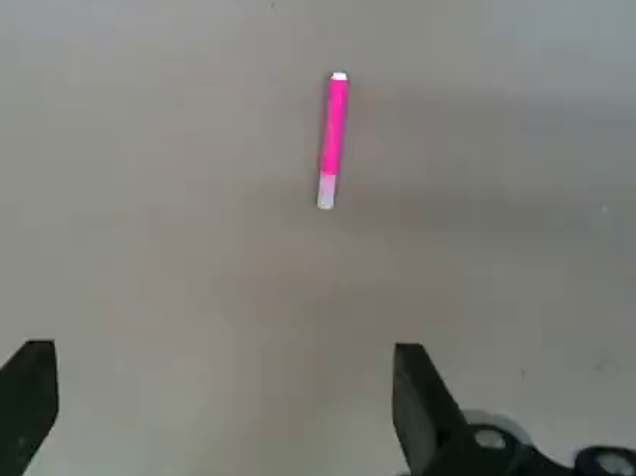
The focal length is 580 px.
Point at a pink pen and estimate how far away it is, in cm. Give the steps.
Pixel: (332, 140)
Endpoints: (326, 208), (339, 72)
Span in pixels = sqrt((339 - 326)^2 + (208 - 72)^2) = 137 px
Actual span: about 13.2 cm
Distance = focal length * actual span / span in pixels = 580 * 13.2 / 137 = 55.9 cm
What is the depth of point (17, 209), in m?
0.586
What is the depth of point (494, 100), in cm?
54.8
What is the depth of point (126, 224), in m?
0.587
